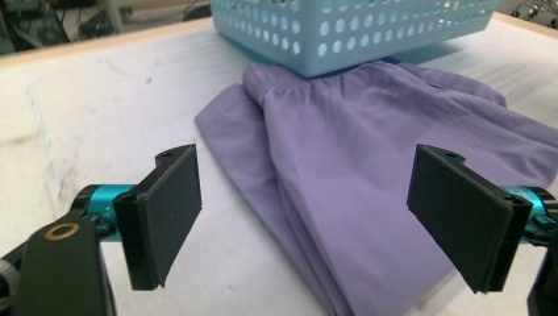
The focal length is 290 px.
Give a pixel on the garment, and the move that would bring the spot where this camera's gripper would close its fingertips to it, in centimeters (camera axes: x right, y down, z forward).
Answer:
(369, 191), offset (4.6, 1.5, 6.3)

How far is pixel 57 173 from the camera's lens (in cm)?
17.7

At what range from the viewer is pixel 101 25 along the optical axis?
5.925 feet

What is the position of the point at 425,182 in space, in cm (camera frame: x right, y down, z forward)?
(5.0, 0.8, 9.5)

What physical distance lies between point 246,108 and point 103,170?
105 millimetres

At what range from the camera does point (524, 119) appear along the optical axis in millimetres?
207

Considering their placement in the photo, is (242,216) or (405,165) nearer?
(242,216)

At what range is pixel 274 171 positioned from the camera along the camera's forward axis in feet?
0.601

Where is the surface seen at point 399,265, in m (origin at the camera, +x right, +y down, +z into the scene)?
(0.058, 0.052, 0.136)

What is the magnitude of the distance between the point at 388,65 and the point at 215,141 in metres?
0.165

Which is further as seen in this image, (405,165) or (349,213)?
(405,165)

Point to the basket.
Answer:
(349, 30)

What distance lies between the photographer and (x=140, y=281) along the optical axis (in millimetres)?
71

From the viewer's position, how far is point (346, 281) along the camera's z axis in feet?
0.401

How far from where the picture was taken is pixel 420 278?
0.445ft

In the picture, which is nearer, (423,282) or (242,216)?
(423,282)

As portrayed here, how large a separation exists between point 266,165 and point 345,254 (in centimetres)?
7.9

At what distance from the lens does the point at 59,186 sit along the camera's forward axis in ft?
0.557

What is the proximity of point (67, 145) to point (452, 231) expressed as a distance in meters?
0.229
